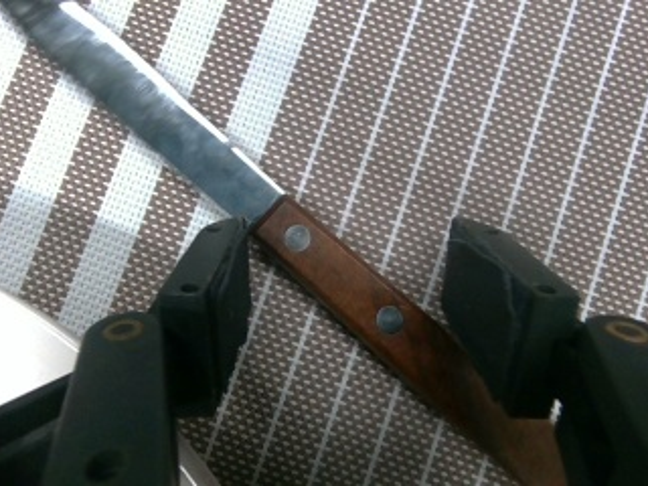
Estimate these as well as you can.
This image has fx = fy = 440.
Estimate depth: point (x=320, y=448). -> 4.2 in.
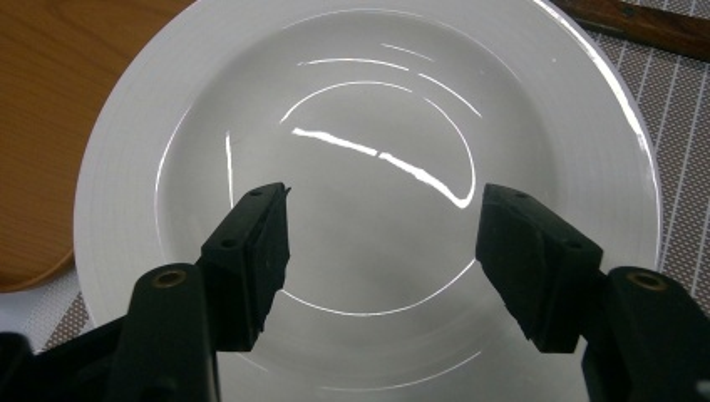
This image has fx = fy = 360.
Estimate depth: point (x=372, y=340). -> 5.4 in.
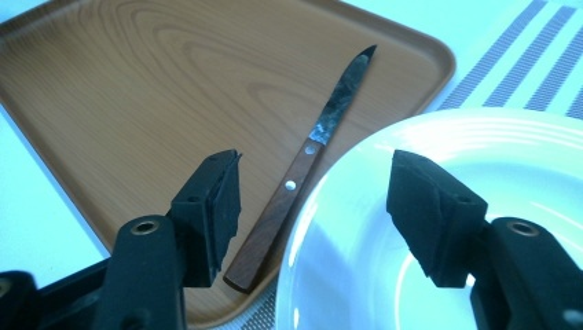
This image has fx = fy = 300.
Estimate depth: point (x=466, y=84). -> 8.8 in.
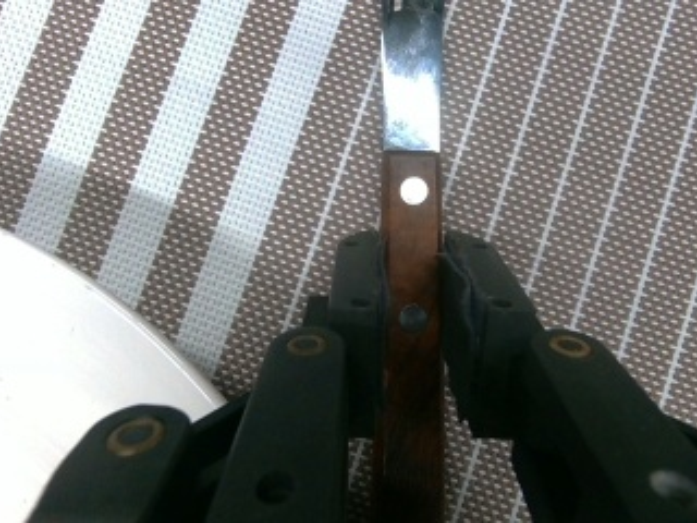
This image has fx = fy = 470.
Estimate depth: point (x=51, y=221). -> 4.6 in.
